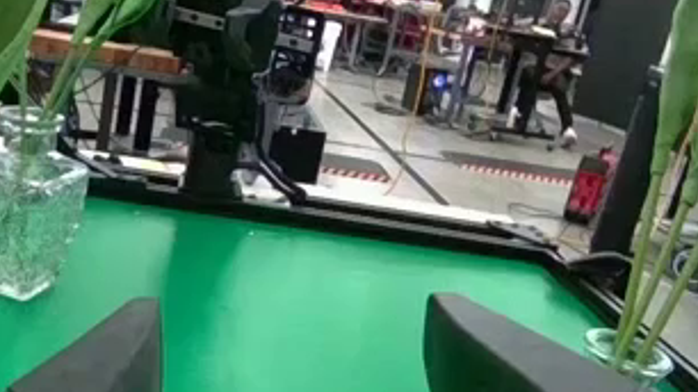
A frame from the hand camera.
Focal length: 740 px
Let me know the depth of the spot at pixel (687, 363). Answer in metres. The depth is 0.636 m.
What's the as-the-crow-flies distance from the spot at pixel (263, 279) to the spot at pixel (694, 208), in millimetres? I get 370 mm.
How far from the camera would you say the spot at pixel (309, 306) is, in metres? Its depth is about 0.619 m.
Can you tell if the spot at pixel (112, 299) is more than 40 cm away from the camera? Yes.
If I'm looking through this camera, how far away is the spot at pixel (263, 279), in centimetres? 65.8 cm.
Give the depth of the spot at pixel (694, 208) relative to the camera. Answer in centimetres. Approximately 38.3 cm.
